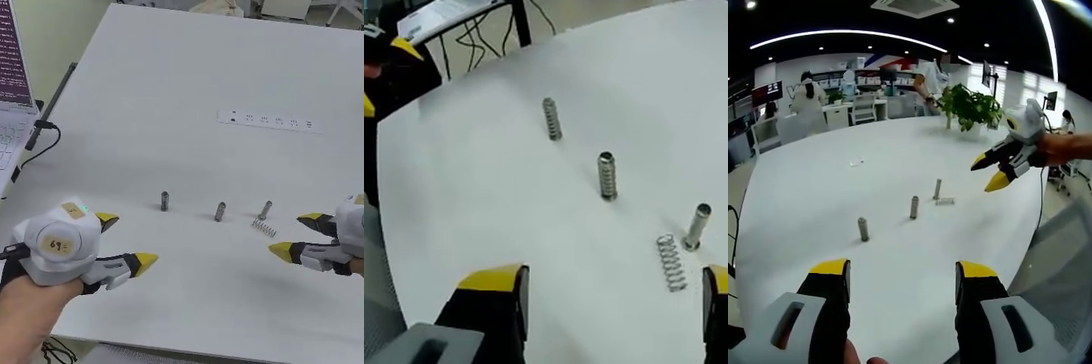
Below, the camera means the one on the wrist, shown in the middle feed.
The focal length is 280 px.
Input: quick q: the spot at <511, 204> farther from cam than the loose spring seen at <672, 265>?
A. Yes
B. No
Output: A
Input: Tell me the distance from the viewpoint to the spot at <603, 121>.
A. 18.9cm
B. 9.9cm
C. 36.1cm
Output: C
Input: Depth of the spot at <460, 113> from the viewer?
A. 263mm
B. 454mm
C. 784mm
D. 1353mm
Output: B
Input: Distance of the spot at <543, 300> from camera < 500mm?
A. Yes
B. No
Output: A
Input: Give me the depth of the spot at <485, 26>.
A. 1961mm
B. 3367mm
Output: B
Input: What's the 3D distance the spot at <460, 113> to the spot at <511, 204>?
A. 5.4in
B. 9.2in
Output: B
